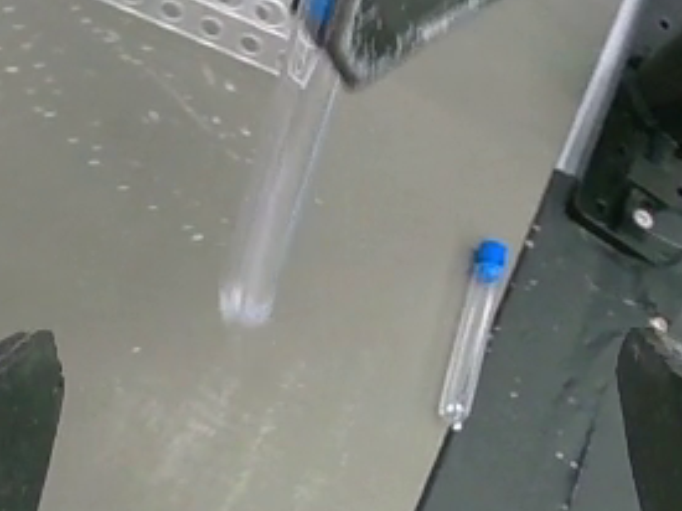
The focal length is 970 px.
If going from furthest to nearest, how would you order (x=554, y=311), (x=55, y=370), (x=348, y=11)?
(x=554, y=311) > (x=348, y=11) > (x=55, y=370)

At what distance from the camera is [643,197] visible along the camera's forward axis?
1.619ft

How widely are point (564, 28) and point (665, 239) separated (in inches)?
5.19

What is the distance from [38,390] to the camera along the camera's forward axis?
140 millimetres

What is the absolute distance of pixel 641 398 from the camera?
0.453 ft

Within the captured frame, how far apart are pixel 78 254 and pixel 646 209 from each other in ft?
0.926

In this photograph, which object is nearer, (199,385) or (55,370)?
(55,370)

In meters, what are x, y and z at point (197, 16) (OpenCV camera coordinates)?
(-0.065, -0.109, 0.437)

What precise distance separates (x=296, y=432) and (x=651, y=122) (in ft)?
0.843

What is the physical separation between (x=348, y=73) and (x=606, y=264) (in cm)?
32.7

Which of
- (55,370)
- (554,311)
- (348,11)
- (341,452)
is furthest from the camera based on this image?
(554,311)

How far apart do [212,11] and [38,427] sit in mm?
329

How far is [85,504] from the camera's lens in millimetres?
348

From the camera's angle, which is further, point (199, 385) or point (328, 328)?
point (328, 328)

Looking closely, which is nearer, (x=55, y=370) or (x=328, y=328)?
(x=55, y=370)

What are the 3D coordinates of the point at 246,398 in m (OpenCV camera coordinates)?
(-0.038, 0.056, 0.387)

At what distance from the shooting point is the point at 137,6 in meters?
0.426

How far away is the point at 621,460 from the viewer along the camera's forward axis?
1.456ft

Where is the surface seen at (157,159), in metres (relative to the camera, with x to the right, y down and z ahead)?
(-0.077, -0.040, 0.406)

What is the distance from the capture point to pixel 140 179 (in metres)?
0.400

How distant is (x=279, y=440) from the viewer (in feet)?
1.266

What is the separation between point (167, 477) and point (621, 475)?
207 mm

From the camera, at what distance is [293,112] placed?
0.442 meters
